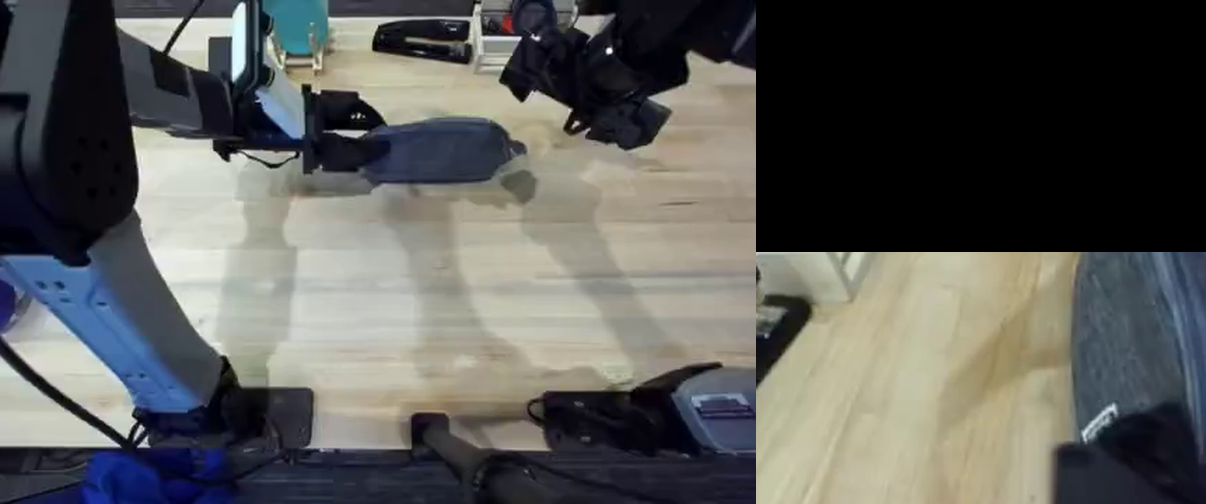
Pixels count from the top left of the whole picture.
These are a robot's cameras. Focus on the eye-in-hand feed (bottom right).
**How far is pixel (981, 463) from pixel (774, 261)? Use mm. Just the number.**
190

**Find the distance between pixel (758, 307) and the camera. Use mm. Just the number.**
394

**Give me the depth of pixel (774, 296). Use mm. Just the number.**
403

